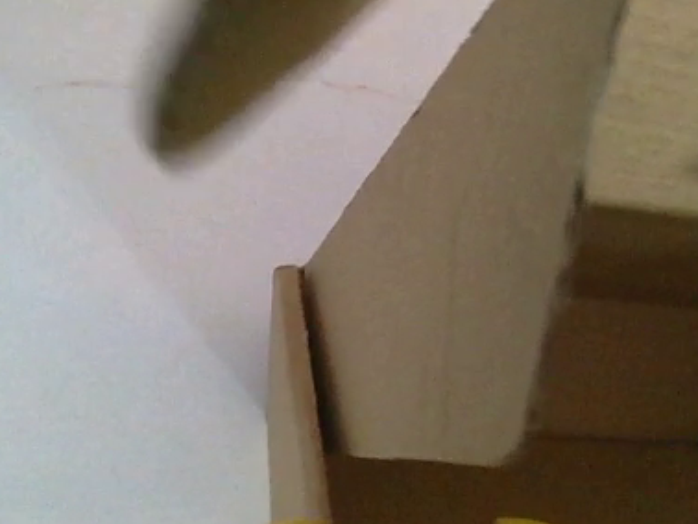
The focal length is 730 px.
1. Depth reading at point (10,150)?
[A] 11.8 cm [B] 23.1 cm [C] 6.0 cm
[B]
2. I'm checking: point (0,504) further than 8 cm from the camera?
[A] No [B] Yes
[B]
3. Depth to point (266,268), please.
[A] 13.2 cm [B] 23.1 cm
[B]
